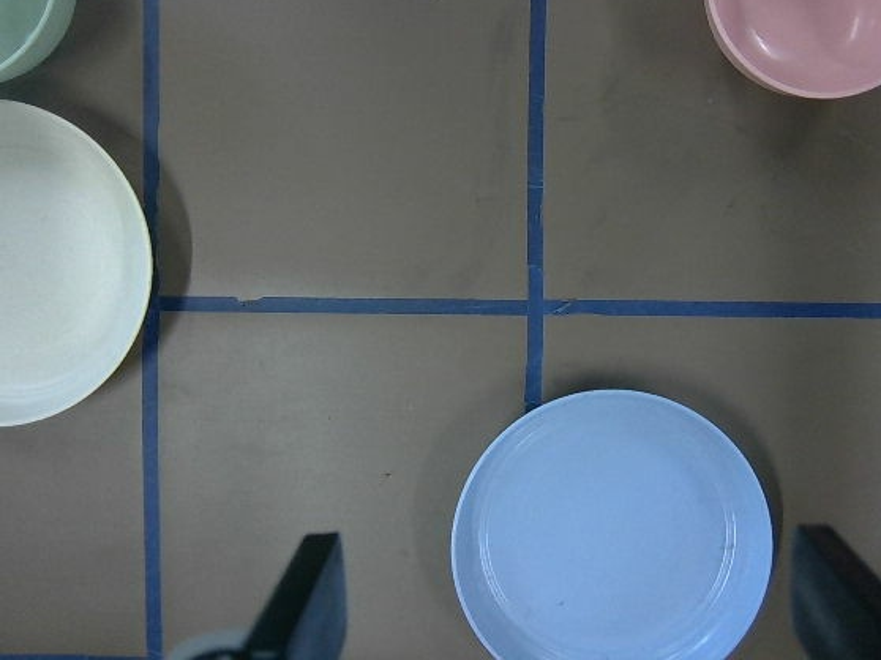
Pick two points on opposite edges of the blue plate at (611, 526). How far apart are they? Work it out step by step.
Physical span: about 19.7 cm
Edge pixels: (453, 525), (769, 525)
Apparent span = 769 - 453 = 316 px
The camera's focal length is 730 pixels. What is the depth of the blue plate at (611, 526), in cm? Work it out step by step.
Depth = focal length * physical span / apparent span = 730 * 19.7 / 316 = 45.5 cm
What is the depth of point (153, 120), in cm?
46.5
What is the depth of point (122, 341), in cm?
44.9
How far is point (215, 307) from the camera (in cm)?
47.1
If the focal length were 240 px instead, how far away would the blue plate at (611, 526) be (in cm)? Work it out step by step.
Depth = focal length * physical span / apparent span = 240 * 19.7 / 316 = 15.0 cm
